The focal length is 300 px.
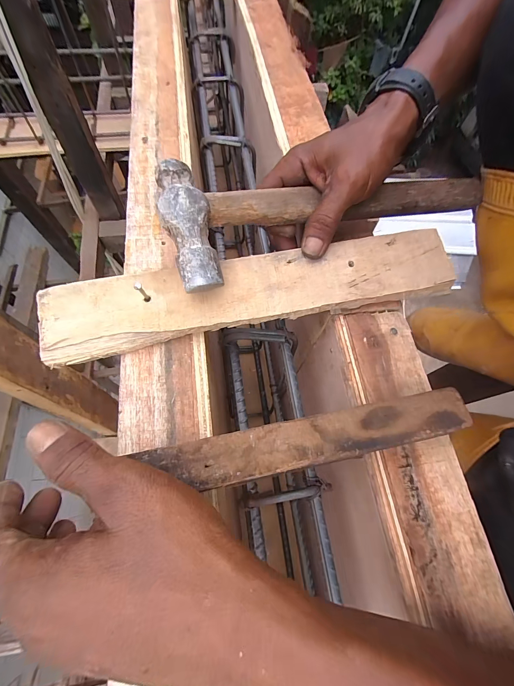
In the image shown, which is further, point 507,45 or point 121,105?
point 121,105

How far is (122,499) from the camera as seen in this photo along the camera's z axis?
4.86 inches

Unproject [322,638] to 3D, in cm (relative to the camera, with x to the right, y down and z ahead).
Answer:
(2.4, 11.0, 11.0)

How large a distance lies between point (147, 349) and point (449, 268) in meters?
0.272

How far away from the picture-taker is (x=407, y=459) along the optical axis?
8.66 inches

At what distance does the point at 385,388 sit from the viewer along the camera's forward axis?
0.240 meters

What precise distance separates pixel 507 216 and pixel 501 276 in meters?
0.067

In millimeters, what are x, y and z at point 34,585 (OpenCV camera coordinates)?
(-86, 94, 114)

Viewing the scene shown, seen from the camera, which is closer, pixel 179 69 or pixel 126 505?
pixel 126 505

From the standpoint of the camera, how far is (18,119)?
944 mm

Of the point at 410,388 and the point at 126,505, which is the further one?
the point at 410,388

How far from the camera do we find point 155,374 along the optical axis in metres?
0.237

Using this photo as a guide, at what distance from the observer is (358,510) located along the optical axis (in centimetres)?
24.7

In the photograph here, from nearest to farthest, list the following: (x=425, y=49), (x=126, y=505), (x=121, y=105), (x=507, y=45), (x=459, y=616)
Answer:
(x=126, y=505) < (x=459, y=616) < (x=507, y=45) < (x=425, y=49) < (x=121, y=105)

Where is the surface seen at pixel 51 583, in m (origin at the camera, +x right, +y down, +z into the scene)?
(-0.079, 0.092, 0.113)

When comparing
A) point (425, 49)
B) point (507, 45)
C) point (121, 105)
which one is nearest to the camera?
point (507, 45)

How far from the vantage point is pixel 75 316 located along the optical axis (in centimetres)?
22.7

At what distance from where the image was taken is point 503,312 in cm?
35.5

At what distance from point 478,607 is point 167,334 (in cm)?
27.7

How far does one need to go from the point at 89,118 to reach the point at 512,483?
4.266 feet

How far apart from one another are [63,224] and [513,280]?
2.859 meters

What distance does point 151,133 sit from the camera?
1.159ft

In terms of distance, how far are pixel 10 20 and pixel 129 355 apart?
636mm
